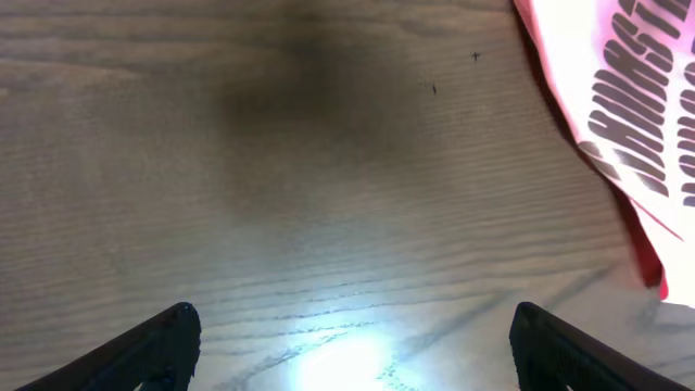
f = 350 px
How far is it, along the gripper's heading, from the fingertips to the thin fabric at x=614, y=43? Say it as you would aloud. Twenty centimetres
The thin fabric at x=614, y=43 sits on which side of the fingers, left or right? Right
